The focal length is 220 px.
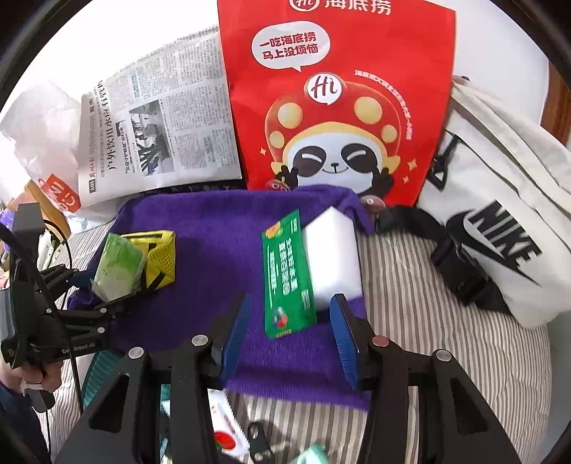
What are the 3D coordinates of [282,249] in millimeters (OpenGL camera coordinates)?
(-7, -7, -218)

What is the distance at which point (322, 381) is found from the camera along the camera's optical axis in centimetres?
14.4

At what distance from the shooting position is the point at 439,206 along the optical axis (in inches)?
8.34

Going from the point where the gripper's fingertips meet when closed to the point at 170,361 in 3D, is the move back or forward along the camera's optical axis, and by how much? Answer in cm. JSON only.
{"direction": "back", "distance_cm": 6.2}

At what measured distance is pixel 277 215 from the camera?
0.857ft

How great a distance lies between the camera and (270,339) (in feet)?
0.59

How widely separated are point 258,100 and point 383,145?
0.14 meters

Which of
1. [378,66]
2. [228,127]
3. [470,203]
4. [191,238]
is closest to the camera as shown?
[378,66]

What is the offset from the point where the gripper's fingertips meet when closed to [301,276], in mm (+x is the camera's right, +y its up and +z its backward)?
(8, 8, -55)

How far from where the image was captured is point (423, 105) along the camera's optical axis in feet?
0.51

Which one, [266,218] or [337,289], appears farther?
[266,218]

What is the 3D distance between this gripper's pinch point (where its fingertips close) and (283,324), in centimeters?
5.3

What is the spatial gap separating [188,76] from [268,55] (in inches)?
3.62

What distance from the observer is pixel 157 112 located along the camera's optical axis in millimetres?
200

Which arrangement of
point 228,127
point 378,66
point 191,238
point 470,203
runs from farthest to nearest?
1. point 191,238
2. point 228,127
3. point 470,203
4. point 378,66

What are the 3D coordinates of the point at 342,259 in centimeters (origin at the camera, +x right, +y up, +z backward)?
(4.1, -1.3, -17.1)

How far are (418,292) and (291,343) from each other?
0.467 ft

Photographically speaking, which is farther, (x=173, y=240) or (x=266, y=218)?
(x=266, y=218)

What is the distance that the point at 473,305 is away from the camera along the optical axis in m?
0.18

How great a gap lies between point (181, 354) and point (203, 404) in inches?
0.92

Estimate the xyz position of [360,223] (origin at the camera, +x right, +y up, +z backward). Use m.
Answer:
(0.079, 0.022, -0.237)

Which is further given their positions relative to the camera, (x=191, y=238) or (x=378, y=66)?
(x=191, y=238)

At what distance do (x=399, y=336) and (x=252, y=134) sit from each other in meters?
0.26

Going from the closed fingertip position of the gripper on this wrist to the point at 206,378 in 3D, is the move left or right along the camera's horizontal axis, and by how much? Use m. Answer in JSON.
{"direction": "left", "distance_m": 0.030}

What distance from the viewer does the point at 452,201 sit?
191 mm

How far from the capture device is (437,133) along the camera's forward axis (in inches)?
6.74

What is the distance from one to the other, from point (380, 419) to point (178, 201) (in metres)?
0.31
